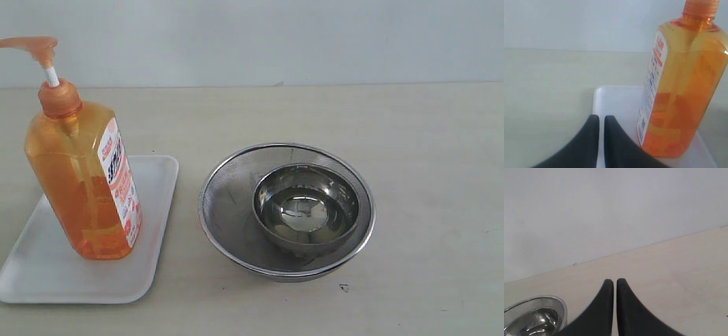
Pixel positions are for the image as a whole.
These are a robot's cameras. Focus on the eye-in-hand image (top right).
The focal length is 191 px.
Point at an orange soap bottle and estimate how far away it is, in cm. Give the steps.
Location: (683, 86)
Endpoints: (647, 68), (716, 86)
Apparent span = sqrt((716 - 647)**2 + (86 - 68)**2) = 71 px
Real span ~ 9.9 cm
Depth = focal length * real span / apparent span = 191 * 9.9 / 71 = 26.6 cm
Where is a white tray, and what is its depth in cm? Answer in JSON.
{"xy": [615, 101], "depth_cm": 46.1}
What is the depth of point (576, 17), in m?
0.632
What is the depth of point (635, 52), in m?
0.711
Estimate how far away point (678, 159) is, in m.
0.328
